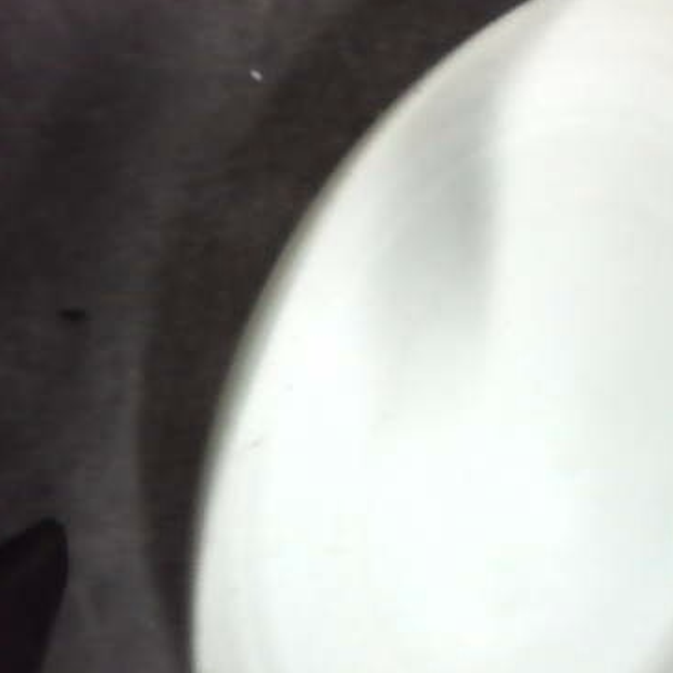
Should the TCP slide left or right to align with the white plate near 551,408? right
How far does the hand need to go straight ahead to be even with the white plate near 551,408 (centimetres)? 6.1
